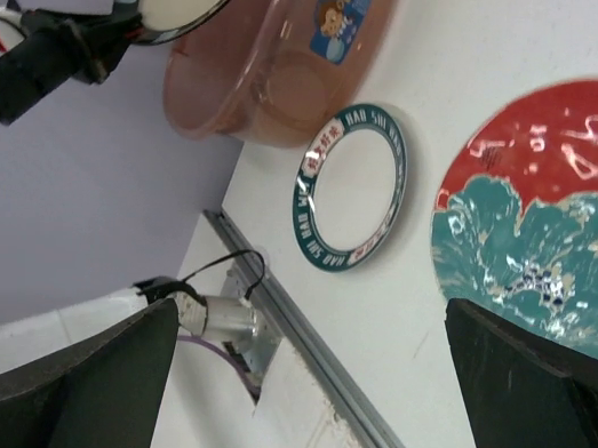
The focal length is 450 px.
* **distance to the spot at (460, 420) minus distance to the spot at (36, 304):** -47.2 cm.
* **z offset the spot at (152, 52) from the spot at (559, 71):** 37.6 cm.
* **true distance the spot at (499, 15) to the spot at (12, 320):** 91.0 cm.
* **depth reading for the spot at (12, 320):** 83.6 cm.
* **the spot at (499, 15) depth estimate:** 41.5 cm.
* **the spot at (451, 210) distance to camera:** 39.2 cm.
